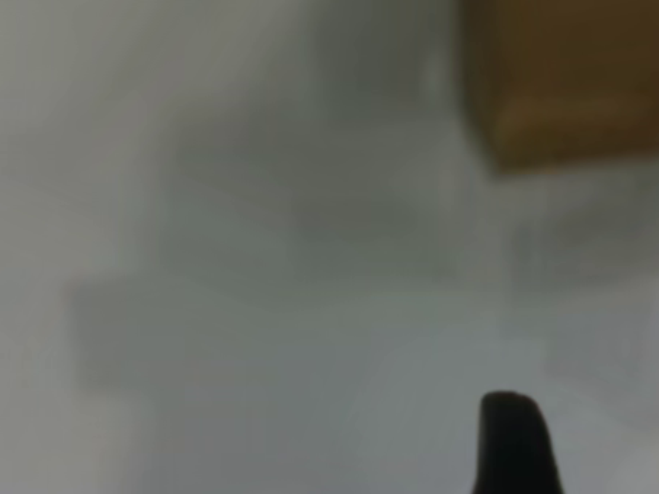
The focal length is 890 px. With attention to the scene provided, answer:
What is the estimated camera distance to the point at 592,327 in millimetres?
161

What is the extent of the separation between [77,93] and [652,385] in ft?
0.376

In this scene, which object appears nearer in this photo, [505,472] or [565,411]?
[505,472]

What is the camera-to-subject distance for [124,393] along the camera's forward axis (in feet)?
0.539

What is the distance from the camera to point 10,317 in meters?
0.159

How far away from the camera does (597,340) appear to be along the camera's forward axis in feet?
0.532

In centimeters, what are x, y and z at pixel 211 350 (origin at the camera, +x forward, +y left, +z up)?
(16.2, 2.1, -1.9)

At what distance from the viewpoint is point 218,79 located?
146mm

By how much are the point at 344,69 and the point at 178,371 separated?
0.062 m

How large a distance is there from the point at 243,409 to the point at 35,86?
0.218 feet

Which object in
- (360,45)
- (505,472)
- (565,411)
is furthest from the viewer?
(565,411)

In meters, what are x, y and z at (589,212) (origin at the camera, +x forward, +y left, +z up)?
(0.154, -0.046, 0.006)

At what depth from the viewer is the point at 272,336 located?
0.528 ft

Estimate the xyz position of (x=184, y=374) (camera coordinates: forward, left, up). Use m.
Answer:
(0.163, 0.026, -0.023)

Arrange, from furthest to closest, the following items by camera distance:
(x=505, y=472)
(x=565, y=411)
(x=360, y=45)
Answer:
(x=565, y=411)
(x=360, y=45)
(x=505, y=472)

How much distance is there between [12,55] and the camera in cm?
14.5

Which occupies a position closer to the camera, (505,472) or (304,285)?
(505,472)

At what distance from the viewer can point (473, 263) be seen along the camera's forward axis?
0.515 feet

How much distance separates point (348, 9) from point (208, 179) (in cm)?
3.6

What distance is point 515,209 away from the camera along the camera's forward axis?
15.4 cm

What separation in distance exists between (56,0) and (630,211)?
0.330ft
